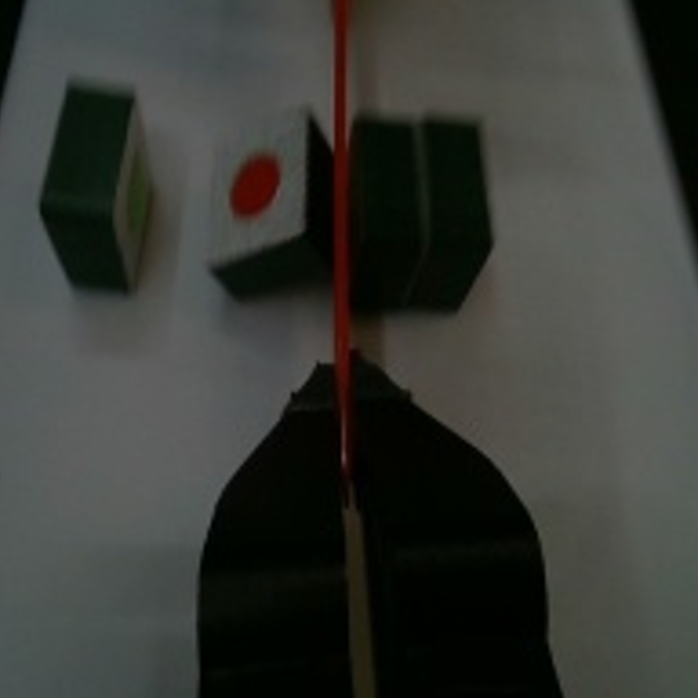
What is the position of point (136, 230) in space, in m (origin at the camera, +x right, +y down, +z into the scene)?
(-0.066, -0.028, 0.170)

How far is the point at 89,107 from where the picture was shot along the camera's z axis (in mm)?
152

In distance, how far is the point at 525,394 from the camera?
7.27 inches

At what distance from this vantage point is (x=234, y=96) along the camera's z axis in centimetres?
20.2

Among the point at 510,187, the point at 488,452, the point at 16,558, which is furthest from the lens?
the point at 510,187

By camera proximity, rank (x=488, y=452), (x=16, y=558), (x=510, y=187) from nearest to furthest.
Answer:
(x=16, y=558), (x=488, y=452), (x=510, y=187)

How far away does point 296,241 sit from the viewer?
0.15 meters

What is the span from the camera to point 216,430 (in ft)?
0.55

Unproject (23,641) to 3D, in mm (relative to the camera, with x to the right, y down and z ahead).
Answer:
(-84, 57, 143)

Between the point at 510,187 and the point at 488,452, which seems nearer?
the point at 488,452

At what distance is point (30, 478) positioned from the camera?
15.4cm

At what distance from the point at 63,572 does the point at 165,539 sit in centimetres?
2.7

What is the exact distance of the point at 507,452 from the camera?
7.01 inches

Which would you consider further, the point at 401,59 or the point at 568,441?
the point at 401,59

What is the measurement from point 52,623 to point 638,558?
0.550ft

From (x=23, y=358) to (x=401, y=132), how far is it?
123 mm

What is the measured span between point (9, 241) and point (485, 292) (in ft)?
0.52

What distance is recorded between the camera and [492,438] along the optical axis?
0.587 feet

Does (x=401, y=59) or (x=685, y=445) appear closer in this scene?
(x=685, y=445)

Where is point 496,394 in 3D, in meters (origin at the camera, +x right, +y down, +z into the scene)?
(0.047, 0.011, 0.183)

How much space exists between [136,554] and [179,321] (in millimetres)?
53

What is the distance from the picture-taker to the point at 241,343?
0.17 m

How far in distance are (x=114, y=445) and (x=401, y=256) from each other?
9.2cm
